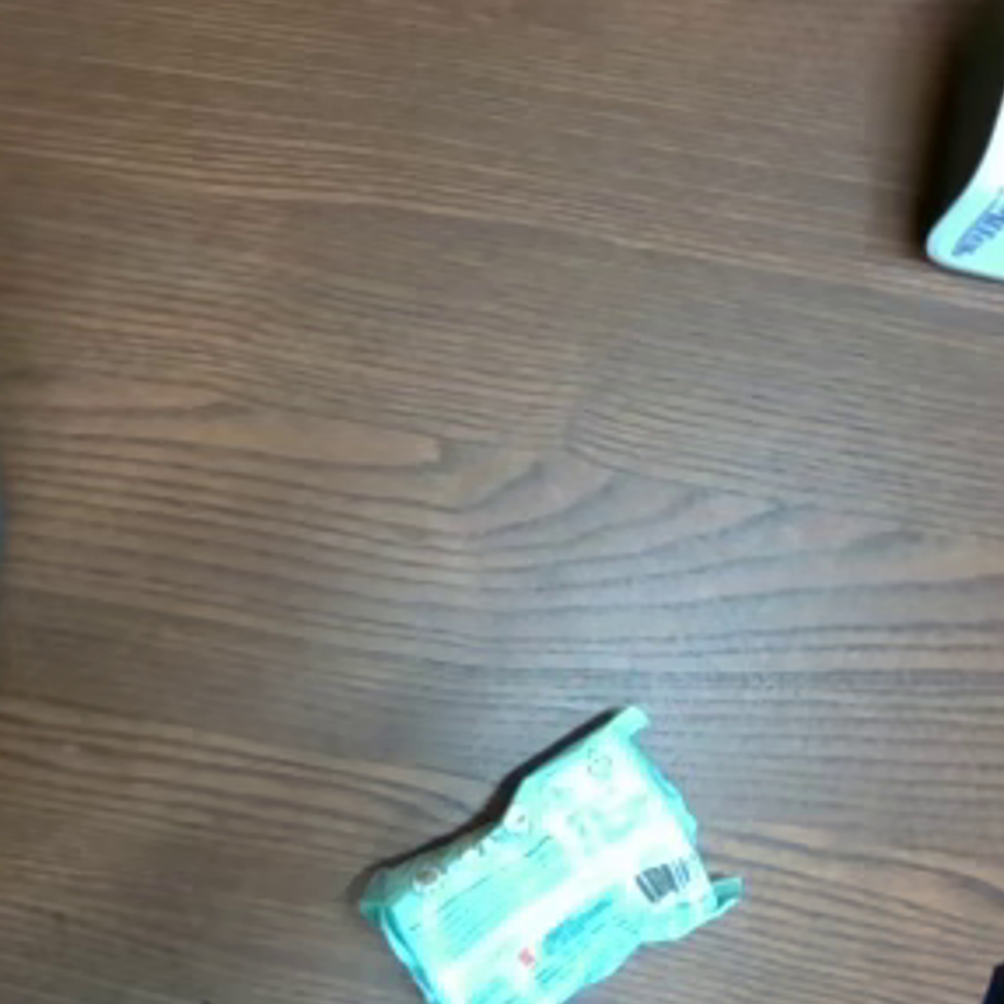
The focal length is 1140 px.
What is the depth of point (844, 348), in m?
0.437
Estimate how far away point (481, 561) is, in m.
0.424
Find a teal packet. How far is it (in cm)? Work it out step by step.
Pixel: (522, 907)
Opposite edges: (413, 974), (683, 804)
Apparent size = sqrt((683 - 413)^2 + (974 - 804)^2) = 319 px
Physical size: about 10.9 cm
Distance from the camera = focal length * physical size / apparent size = 1140 * 10.9 / 319 = 39.0 cm
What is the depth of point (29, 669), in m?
0.413
